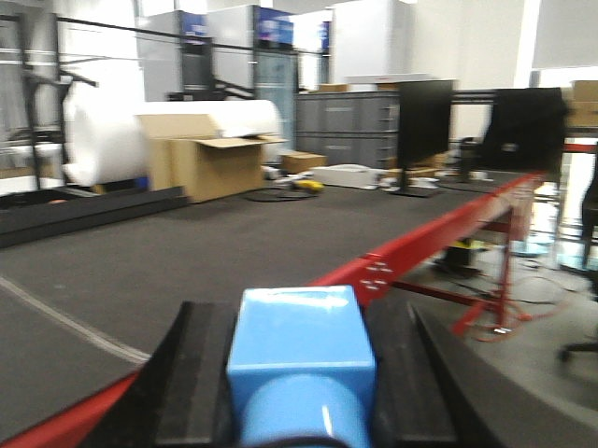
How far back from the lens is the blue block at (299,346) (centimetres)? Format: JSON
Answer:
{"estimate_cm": 9.9}
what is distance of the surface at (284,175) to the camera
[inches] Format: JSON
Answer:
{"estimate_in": 93.0}
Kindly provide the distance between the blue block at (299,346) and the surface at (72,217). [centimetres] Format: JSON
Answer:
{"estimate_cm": 150.9}
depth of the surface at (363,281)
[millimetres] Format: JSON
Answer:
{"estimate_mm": 1131}
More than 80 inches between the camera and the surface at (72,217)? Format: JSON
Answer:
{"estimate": false}
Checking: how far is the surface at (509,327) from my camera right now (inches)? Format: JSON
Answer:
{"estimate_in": 88.8}
